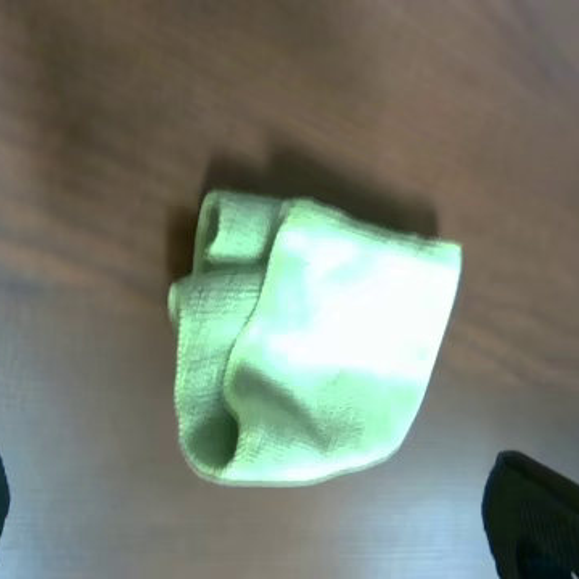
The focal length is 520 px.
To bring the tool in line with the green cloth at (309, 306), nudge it right.
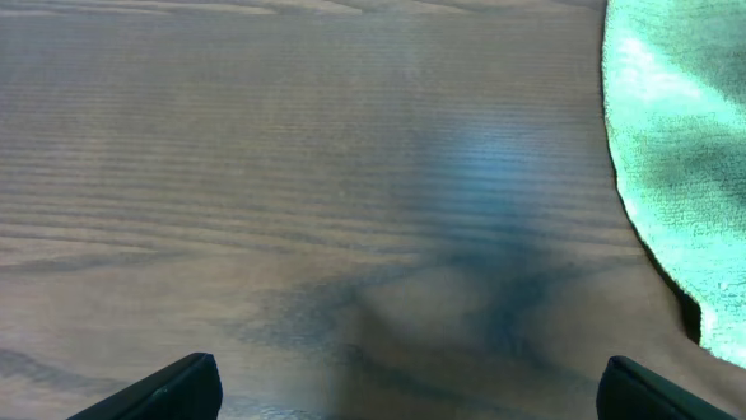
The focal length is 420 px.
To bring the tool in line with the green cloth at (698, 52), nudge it right.
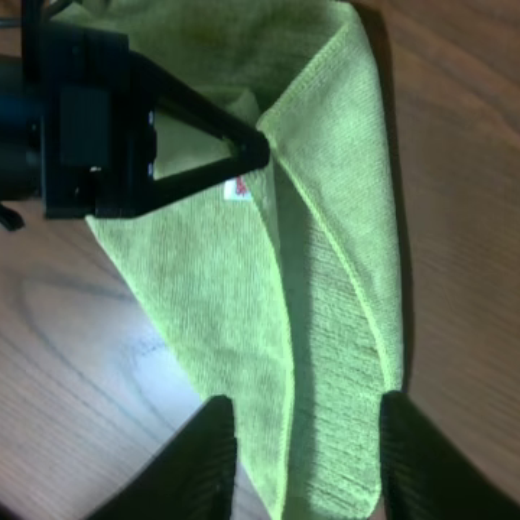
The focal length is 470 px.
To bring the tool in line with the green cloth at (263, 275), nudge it left.
